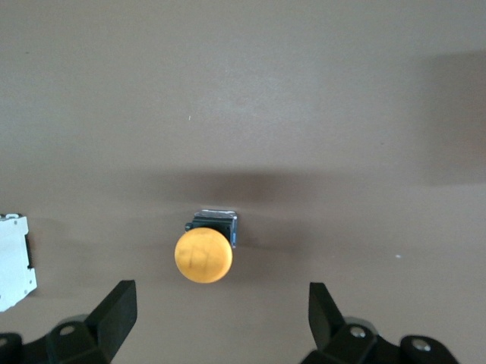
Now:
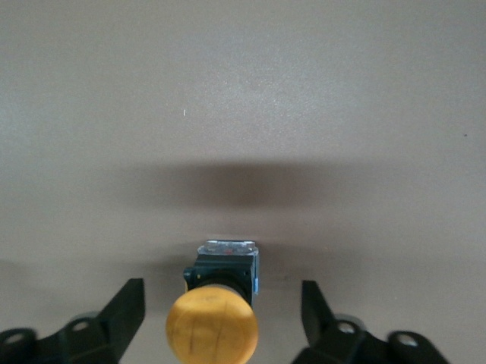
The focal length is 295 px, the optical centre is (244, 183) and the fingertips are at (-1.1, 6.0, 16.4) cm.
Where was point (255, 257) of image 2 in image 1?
[234, 220]
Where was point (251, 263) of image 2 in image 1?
[231, 222]
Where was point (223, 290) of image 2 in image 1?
[211, 230]
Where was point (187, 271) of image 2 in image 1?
[188, 225]
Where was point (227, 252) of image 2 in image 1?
[215, 216]
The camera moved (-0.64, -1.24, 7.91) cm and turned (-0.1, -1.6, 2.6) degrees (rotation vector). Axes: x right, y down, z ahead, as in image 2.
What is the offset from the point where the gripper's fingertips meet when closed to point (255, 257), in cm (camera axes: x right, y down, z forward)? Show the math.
In image 1: (234, 220)
Lens distortion: small
Without the rotation = (234, 220) rotated by (0.1, 1.6, -2.6) degrees = (244, 220)
Disparity in y = 220 - 257 = -37 px
Pixels from centre = 220 - 183 = 37 px
Depth = (focal length * move down - pixels from centre * move ahead) / disparity = (295 * (-1.24) - 37 * 7.91) / (-37) = (-365.8 - 292.67) / (-37) = -658.47 / (-37) = 17.8 cm
Right of the camera = (x - centre x) * depth / focal length = (255 - 244) * 17.8 / 295 = 0.7 cm
Down from the camera = (y - centre y) * depth / focal length = (257 - 183) * 17.8 / 295 = 4.5 cm
Offset = (right, down, depth) - fingertips = (0.7, 4.5, 17.8) - (-1.1, 6.0, 16.4) = (1.8, -1.5, 1.4) cm
Would closing now pinch that exact spot? no
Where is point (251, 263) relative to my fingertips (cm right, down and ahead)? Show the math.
In image 1: (231, 222)
Lens distortion: small
Without the rotation = (231, 222) rotated by (0.1, 1.6, -2.6) degrees = (241, 222)
Disparity in y = 222 - 263 = -41 px
Pixels from centre = 222 - 183 = 39 px
Depth = (focal length * move down - pixels from centre * move ahead) / disparity = (295 * (-1.24) - 39 * 7.91) / (-41) = (-365.8 - 308.49) / (-41) = -674.29 / (-41) = 16.4 cm
Right of the camera = (x - centre x) * depth / focal length = (251 - 244) * 16.4 / 295 = 0.4 cm
Down from the camera = (y - centre y) * depth / focal length = (263 - 183) * 16.4 / 295 = 4.4 cm
Offset = (right, down, depth) - fingertips = (0.4, 4.4, 16.4) - (-1.1, 6.0, 16.4) = (1.5, -1.6, 0.0) cm
Would closing now pinch that exact spot? maybe
